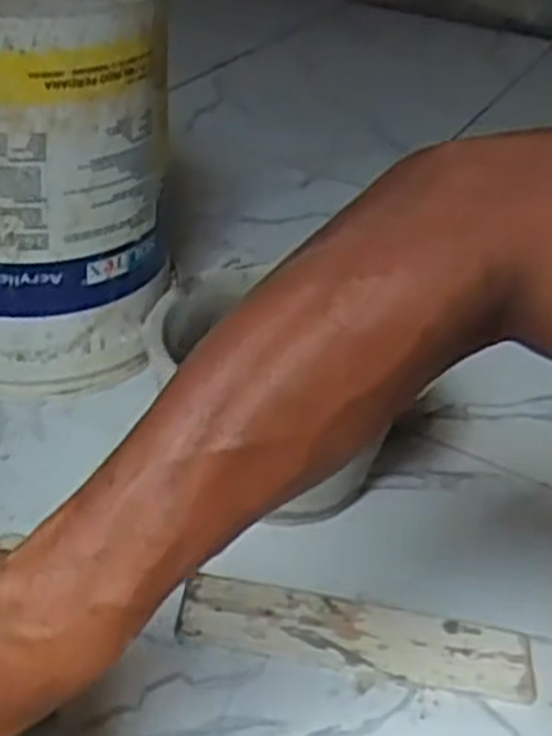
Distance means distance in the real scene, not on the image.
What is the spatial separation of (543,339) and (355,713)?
429 millimetres

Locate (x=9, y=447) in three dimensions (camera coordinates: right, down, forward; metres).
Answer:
(-0.251, 0.074, 0.846)

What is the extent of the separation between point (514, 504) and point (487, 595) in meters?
0.128

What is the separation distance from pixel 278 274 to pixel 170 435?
73 millimetres

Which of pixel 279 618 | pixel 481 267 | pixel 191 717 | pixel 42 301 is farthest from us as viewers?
pixel 42 301

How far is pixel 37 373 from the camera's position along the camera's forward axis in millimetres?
880

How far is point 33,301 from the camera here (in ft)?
2.765

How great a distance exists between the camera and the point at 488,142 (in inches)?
13.66

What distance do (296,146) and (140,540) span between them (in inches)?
53.10

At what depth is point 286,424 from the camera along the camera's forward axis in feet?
1.070

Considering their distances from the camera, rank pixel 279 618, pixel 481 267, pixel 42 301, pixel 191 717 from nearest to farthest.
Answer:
pixel 481 267 → pixel 191 717 → pixel 279 618 → pixel 42 301

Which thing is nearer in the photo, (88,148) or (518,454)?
(88,148)

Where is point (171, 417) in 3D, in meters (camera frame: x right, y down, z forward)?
(-0.039, 0.018, 0.339)

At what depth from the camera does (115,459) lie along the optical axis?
13.44 inches

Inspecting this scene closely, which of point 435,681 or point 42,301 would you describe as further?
point 42,301

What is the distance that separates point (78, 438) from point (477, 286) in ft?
2.060

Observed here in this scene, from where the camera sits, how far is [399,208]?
1.112 ft

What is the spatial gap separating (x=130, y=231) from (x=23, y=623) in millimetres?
575

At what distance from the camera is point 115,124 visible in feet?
2.585

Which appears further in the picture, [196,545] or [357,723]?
[357,723]

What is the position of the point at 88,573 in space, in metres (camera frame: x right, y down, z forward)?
(-0.068, 0.074, 0.328)

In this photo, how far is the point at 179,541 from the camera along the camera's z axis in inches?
12.95

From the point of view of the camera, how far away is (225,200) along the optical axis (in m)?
1.319
